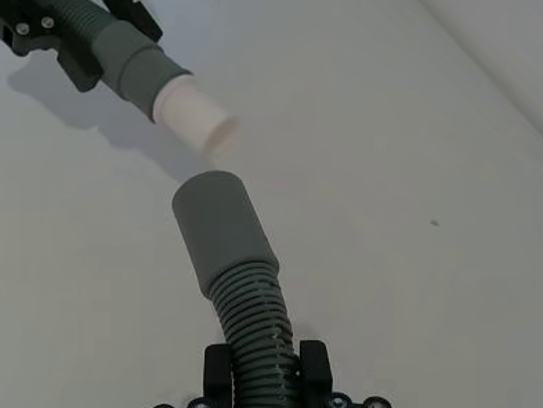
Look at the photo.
d_depth(the spot at pixel <376, 228>, the spot at pixel <231, 361>):
16 cm.
true distance the spot at pixel <57, 226> to the spot at pixel <524, 90>:
37 cm.
camera range gap the spot at pixel <524, 90> over the spot at pixel <375, 210>:
12 cm.
the spot at pixel <57, 226> z distance from camera:
28 cm.
